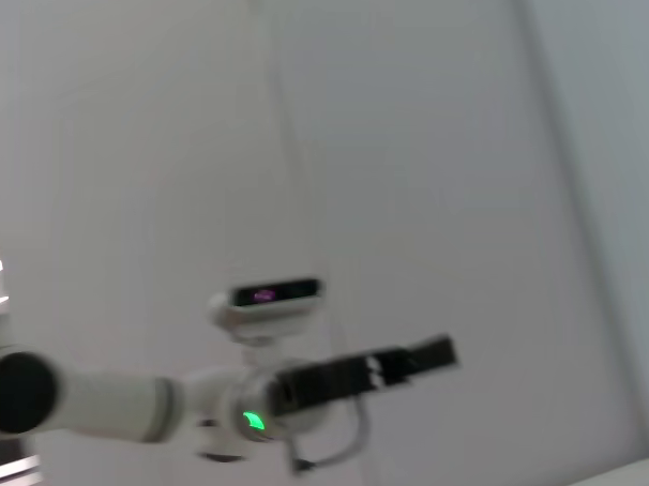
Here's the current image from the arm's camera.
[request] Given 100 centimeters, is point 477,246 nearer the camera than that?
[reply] Yep
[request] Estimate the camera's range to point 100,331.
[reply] Somewhere near 76.1 centimeters.
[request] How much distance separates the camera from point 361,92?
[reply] 83.3 centimeters or so.
